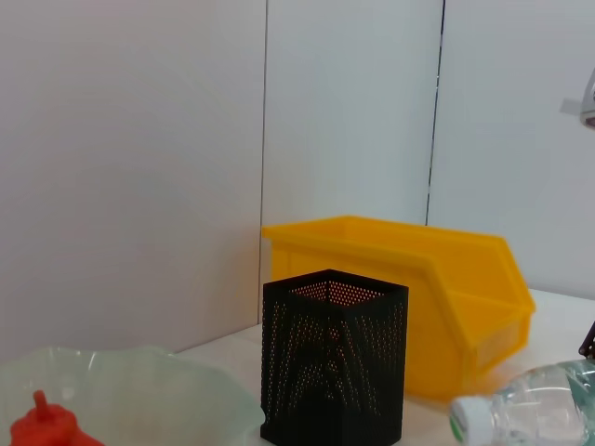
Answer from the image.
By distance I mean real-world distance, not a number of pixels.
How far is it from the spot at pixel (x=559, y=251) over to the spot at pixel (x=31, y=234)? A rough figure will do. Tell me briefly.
27 inches or so.
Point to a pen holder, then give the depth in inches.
(x=333, y=358), 13 inches
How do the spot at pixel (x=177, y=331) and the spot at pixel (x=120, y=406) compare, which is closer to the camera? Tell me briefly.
The spot at pixel (x=120, y=406), I think.
